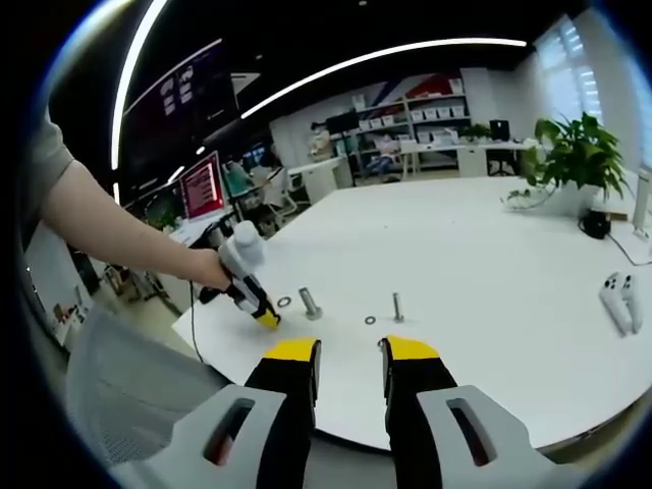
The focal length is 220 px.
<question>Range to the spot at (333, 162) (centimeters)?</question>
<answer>around 399.6 centimeters</answer>
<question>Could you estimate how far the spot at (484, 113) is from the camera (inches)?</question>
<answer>around 137.2 inches</answer>
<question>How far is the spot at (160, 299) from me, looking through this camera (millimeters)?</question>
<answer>around 2173 millimeters</answer>
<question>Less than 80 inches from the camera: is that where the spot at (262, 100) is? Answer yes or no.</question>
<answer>no</answer>
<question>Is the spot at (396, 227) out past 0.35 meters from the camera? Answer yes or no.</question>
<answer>yes</answer>
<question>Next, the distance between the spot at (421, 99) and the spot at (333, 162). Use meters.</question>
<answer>around 2.846 meters</answer>
